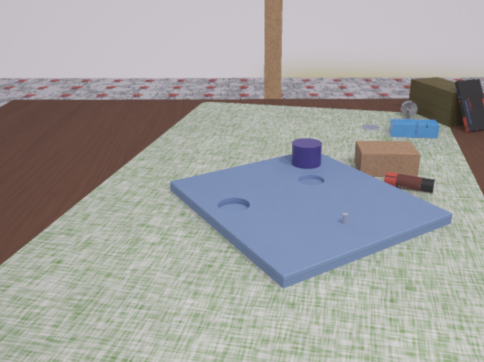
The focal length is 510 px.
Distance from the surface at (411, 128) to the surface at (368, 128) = 6 cm
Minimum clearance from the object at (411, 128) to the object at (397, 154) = 10 cm
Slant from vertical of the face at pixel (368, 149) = 89°
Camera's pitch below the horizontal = 23°
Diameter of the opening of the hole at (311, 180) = 3 cm
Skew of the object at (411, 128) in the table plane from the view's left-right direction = 7°
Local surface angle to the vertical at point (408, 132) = 1°
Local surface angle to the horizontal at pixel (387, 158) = 88°
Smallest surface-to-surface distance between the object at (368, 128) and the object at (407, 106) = 6 cm
